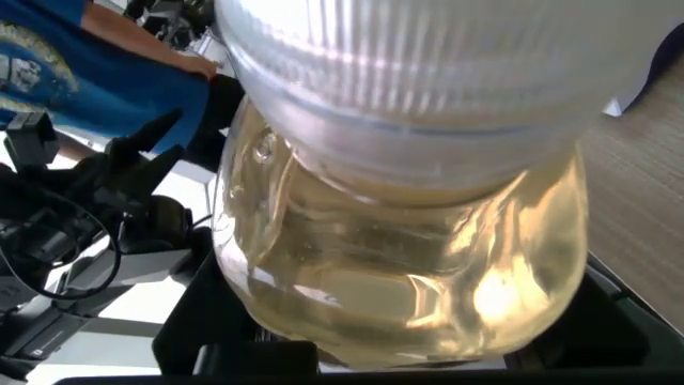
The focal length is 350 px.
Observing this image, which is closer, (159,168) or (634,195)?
(634,195)

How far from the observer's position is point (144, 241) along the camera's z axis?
42.1cm

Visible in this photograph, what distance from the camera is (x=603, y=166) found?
28.7 cm

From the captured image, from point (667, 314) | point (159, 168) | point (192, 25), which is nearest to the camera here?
point (667, 314)

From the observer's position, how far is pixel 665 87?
27.5 cm

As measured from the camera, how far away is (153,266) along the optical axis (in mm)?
434

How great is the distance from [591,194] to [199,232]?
44.5 cm

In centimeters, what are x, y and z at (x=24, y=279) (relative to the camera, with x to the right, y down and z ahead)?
(-34.6, 9.7, 38.0)

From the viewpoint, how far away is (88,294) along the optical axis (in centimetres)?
42.1

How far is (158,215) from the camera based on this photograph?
1.439 feet

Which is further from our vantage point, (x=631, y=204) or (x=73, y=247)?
(x=73, y=247)

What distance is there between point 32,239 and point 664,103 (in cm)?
60.8

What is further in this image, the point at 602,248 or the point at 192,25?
the point at 192,25

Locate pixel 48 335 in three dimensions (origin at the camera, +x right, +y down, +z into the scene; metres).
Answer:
(-0.368, 0.182, 0.438)

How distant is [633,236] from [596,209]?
0.105ft

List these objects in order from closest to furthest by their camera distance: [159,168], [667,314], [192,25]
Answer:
[667,314], [159,168], [192,25]

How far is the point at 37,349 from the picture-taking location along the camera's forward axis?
436 mm

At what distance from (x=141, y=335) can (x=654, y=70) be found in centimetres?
194.2

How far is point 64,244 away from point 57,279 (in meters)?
0.067

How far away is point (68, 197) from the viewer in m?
0.375

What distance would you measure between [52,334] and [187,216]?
0.215 metres

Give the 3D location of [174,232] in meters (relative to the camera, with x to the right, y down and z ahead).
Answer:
(-0.209, 0.053, 0.440)

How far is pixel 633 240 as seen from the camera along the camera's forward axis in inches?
10.04
